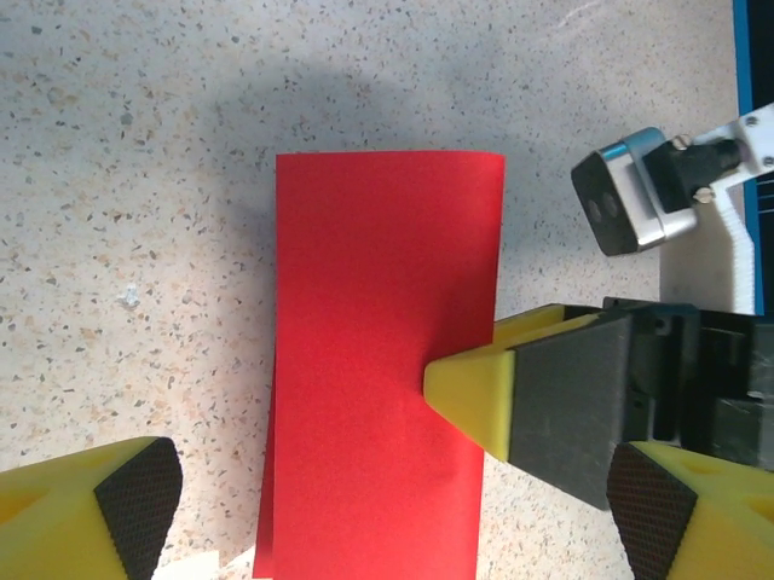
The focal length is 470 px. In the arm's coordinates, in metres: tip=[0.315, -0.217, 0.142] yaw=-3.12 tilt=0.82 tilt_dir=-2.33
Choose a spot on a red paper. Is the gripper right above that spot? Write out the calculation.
Red paper: pixel (388, 236)
Where the gripper would land: (208, 388)
Gap right in the image ≈ 0.037 m
Gap up in the image ≈ 0.057 m
Image right, in the arm's axes = (cos(yaw), sin(yaw)) = (cos(-3.12), sin(-3.12)) = (-1.000, -0.022)
Image up, in the arm's axes = (-sin(yaw), cos(yaw)) = (0.022, -1.000)
Move = gap right × image right + gap up × image up = 0.037 × (-1.000, -0.022) + 0.057 × (0.022, -1.000) = (-0.036, -0.058) m
Goal = tip + move = (0.315, -0.217) + (-0.036, -0.058) = (0.279, -0.275) m
Length of the move = √((-0.036)² + (-0.058)²) = 0.068 m
Lined up (within 0.02 m)? 0.068 ≥ 0.02, so no
